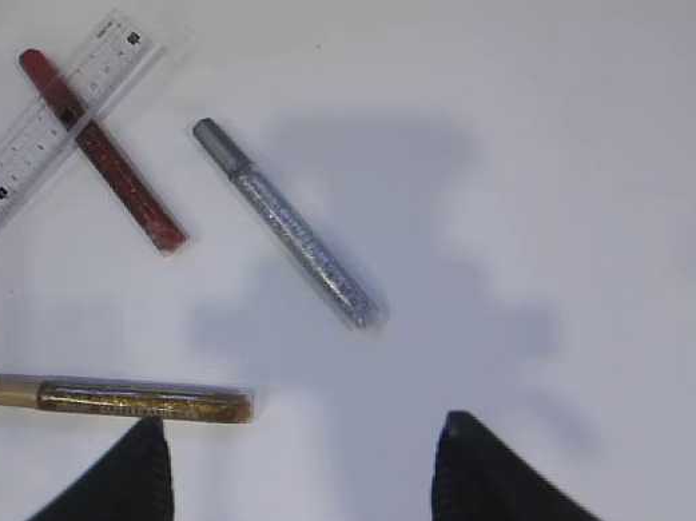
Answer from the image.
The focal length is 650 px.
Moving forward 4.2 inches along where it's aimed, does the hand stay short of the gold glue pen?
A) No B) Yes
B) Yes
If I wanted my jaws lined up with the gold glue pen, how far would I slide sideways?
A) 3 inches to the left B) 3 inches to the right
A) 3 inches to the left
